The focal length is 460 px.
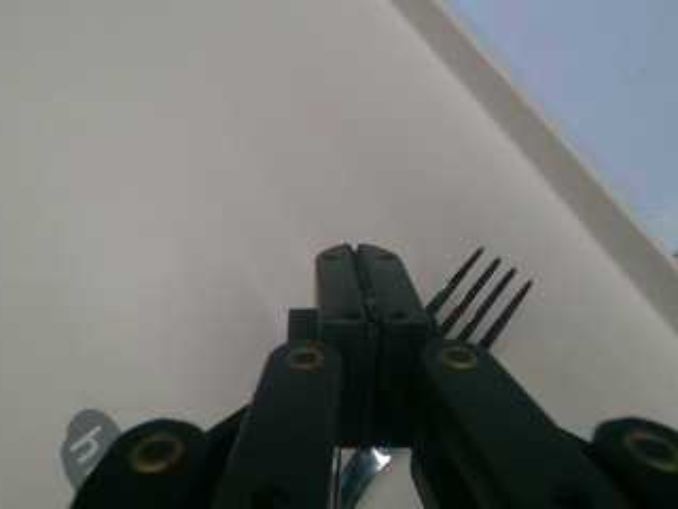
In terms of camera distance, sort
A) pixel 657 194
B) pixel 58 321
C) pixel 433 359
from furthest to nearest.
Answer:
pixel 657 194, pixel 58 321, pixel 433 359

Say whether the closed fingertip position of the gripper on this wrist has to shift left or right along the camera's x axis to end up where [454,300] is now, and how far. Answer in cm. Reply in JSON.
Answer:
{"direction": "right", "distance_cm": 3.5}

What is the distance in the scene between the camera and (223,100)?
0.586 feet

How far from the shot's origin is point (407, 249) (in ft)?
0.53

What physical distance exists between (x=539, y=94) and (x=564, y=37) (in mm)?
34

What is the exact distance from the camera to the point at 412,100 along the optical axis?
0.597 feet

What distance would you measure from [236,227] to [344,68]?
0.08m

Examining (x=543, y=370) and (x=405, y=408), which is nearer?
(x=405, y=408)

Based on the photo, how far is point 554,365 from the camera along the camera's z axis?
150mm

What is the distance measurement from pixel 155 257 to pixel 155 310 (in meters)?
0.02

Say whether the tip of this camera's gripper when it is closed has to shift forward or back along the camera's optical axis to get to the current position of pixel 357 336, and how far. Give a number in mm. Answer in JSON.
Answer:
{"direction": "back", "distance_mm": 37}

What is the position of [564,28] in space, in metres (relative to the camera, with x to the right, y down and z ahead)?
(0.096, -0.097, 0.201)

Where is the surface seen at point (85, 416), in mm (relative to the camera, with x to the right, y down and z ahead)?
(-78, 50, 137)

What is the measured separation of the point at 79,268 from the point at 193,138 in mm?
62

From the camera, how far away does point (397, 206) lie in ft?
0.55

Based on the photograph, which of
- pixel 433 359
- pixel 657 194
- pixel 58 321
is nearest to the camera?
pixel 433 359

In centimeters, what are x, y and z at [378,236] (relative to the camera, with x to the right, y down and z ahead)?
(1.4, -0.6, 16.2)

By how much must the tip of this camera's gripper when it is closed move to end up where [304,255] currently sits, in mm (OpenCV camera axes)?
(-15, -6, 46)

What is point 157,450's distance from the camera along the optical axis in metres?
0.06

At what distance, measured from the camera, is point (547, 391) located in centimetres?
14.7

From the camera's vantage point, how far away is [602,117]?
186 millimetres

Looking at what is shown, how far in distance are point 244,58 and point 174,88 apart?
3.1 centimetres

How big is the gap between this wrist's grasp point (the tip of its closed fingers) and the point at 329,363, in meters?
0.04

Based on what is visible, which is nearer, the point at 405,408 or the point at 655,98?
the point at 405,408

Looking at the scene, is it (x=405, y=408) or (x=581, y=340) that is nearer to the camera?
(x=405, y=408)

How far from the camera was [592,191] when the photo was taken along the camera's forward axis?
0.16 meters

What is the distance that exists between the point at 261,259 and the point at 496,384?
106 mm
